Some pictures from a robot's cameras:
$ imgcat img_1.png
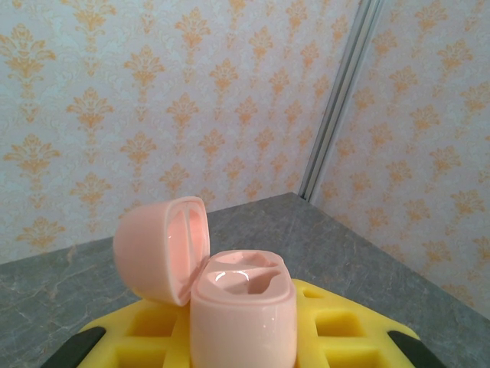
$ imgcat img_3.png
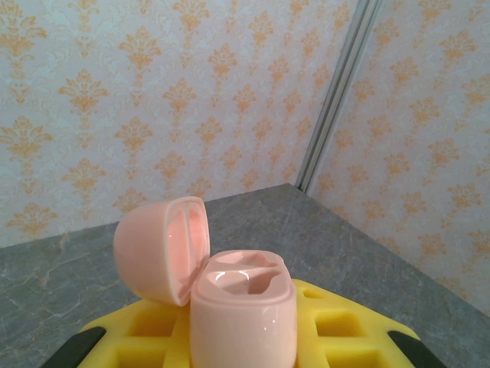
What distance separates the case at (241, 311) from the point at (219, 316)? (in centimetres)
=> Close to 0.4 cm.
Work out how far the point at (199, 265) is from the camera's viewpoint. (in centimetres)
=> 7.9 cm from the camera.
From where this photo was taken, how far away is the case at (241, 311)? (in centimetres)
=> The depth is 5.2 cm.
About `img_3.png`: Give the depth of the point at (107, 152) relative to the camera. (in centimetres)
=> Roughly 45.4 cm.
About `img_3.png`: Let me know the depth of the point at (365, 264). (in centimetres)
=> The depth is 58.1 cm.
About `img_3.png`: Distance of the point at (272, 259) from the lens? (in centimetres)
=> 7.8 cm, roughly.
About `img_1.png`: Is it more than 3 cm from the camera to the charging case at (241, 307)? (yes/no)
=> yes
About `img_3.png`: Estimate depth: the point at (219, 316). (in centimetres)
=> Depth: 5.3 cm.
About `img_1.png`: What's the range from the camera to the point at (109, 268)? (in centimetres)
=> Approximately 45.5 cm.
